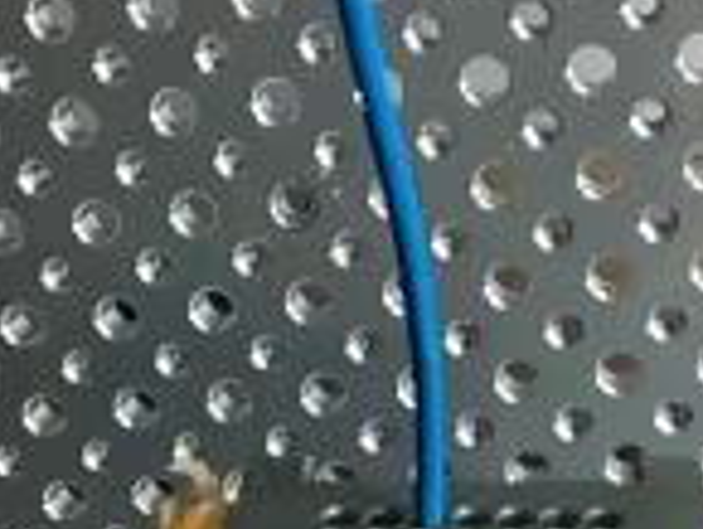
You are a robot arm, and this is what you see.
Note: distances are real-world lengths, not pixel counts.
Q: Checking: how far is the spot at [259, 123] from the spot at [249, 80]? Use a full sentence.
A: A string stretched from the spot at [259, 123] to the spot at [249, 80] would measure 0.8 cm.
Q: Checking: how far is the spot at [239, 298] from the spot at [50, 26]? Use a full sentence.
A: A string stretched from the spot at [239, 298] to the spot at [50, 26] would measure 6.3 cm.
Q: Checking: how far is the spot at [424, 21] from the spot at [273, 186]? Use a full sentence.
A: A string stretched from the spot at [424, 21] to the spot at [273, 186] would measure 4.3 cm.
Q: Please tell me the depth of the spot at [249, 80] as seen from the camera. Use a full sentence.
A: The estimated depth of the spot at [249, 80] from the camera is 28.0 cm.
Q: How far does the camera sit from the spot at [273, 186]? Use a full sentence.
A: The estimated depth of the spot at [273, 186] from the camera is 28.5 cm.
